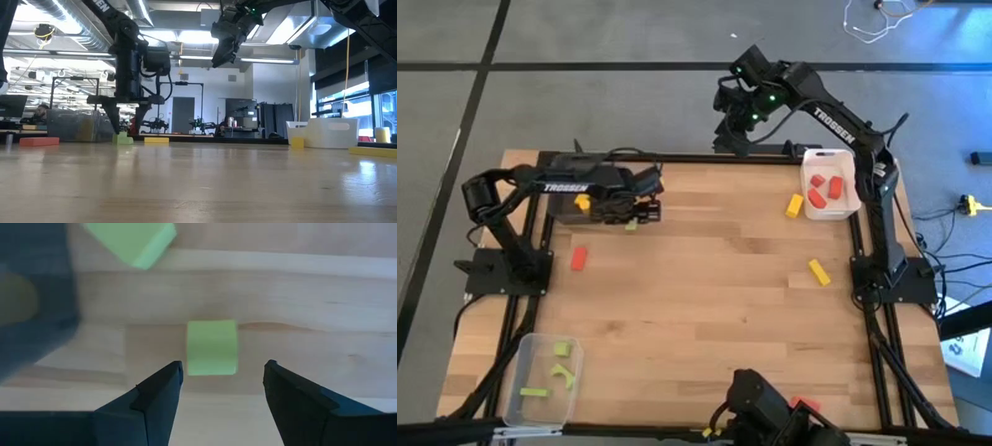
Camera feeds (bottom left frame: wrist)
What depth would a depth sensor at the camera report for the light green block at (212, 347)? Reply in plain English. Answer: Roughly 12.2 cm.
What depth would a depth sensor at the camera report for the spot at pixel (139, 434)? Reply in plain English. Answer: Roughly 5.5 cm.
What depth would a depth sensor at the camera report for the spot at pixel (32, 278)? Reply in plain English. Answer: Roughly 12.1 cm.
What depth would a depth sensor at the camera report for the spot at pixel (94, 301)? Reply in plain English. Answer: Roughly 12.6 cm.
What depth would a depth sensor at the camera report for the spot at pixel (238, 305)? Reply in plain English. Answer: Roughly 13.0 cm.
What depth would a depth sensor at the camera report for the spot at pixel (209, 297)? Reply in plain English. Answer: Roughly 12.8 cm.
